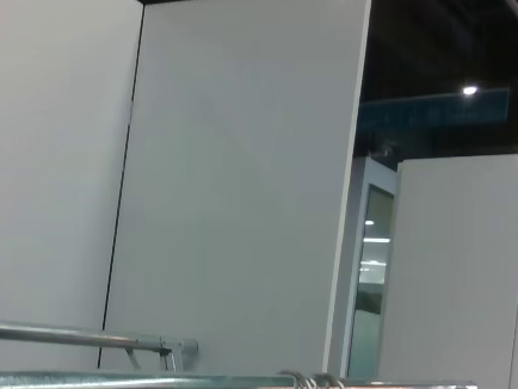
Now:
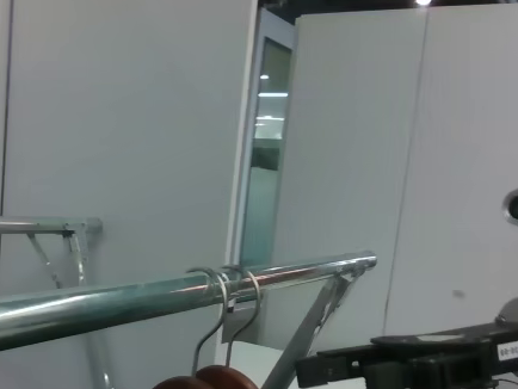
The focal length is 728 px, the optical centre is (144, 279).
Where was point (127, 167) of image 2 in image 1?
[224, 291]
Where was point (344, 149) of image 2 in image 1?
[450, 290]
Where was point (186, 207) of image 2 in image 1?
[282, 330]
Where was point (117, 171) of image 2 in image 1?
[215, 294]
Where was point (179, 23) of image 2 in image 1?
[278, 161]
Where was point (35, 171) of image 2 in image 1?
[137, 293]
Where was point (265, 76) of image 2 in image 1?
[370, 222]
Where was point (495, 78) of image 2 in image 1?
out of view
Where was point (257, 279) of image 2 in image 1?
out of view
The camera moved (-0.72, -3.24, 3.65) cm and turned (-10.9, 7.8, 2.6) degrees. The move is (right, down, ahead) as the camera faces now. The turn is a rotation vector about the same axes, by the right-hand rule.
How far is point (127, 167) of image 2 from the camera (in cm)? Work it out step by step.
Same point in image 1: (224, 291)
Lens distortion: small
Corrected for the turn = (224, 291) rotated by (10.9, -7.8, -2.6) degrees = (122, 150)
Shift in y = 150 - 167 = -17 px
Pixels from centre = 150 - 279 = -129 px
Depth = (focal length * move down - pixels from centre * move ahead) / shift = (728 * (-3.24) - (-129) * 3.65) / (-17) = (-2358.72 - (-470.85)) / (-17) = -1887.87 / (-17) = 111.1 cm
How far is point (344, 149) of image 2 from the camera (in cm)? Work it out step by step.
Same point in image 1: (450, 290)
Lens distortion: small
Corrected for the turn = (450, 290) rotated by (10.9, -7.8, -2.6) degrees = (340, 141)
Shift in y = 141 - 149 = -8 px, too small to triangulate
Depth ~ 230.1 cm
